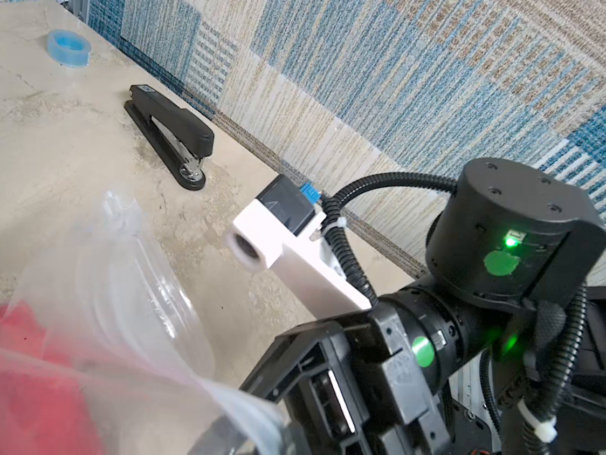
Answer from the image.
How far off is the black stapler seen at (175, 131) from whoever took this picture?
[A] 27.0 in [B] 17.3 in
B
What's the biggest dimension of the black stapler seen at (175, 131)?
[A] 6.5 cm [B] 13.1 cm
B
